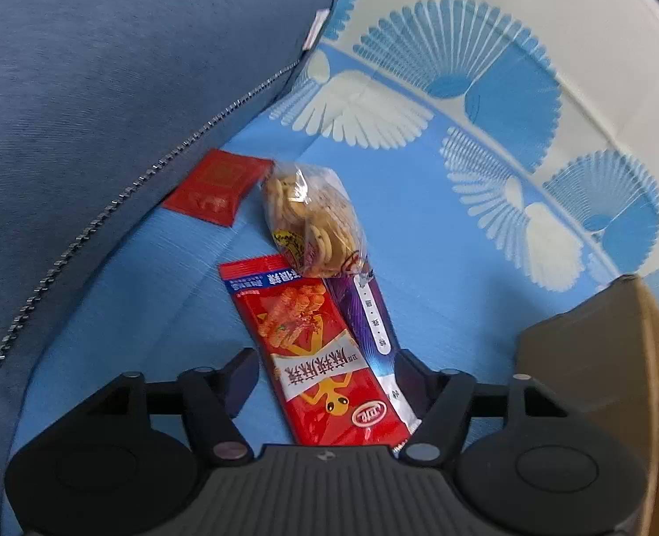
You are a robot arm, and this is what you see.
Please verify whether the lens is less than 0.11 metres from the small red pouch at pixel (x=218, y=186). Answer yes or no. No
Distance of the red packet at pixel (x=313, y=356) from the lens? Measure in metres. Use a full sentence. The red packet at pixel (x=313, y=356) has a depth from the camera of 0.181 metres.
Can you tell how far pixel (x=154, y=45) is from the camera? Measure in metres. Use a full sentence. The camera is separated from pixel (x=154, y=45) by 0.117 metres.
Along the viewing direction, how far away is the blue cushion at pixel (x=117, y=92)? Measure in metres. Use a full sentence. The distance from the camera to the blue cushion at pixel (x=117, y=92) is 0.110 metres.
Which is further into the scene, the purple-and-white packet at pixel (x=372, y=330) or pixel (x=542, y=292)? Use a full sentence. From the camera's viewpoint, the farther of the purple-and-white packet at pixel (x=372, y=330) and pixel (x=542, y=292) is pixel (x=542, y=292).
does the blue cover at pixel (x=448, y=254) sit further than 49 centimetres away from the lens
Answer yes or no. No
